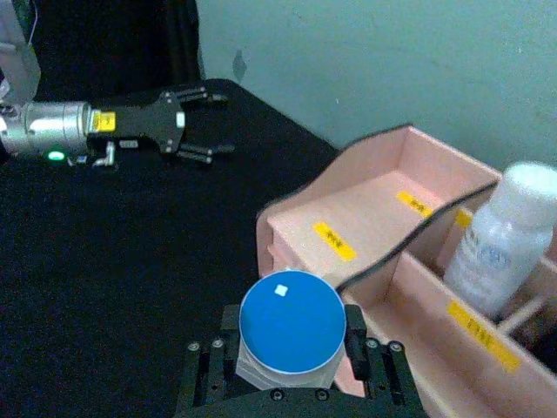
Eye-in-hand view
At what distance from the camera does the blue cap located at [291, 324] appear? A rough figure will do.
approx. 15 cm
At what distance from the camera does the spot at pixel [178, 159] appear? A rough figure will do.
approx. 36 cm
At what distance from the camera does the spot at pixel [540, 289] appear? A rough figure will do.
approx. 24 cm
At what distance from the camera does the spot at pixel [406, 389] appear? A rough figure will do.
approx. 12 cm
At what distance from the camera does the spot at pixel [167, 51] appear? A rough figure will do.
approx. 89 cm
